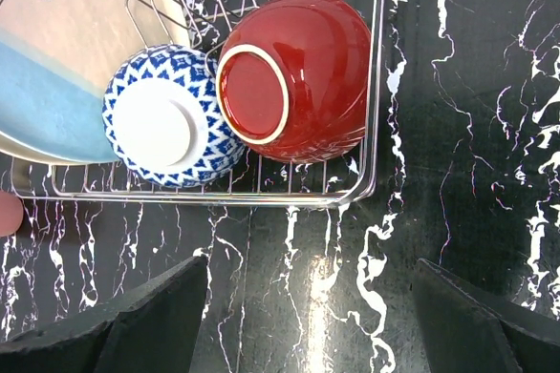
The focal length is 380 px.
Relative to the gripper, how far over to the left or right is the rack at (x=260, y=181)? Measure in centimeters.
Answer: It comes to 4.3cm to the left.
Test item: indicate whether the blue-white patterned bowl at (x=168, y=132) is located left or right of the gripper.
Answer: For the blue-white patterned bowl at (x=168, y=132), it's left.
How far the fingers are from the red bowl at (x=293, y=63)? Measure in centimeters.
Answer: 12.5cm from the fingertips.
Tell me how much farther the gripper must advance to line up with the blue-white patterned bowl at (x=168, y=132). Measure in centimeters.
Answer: Estimated 13.5cm.
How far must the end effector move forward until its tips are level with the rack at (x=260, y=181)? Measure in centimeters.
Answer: Looks like 17.0cm.
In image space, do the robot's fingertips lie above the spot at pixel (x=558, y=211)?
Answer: No.
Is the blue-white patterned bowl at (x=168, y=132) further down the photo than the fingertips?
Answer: No.
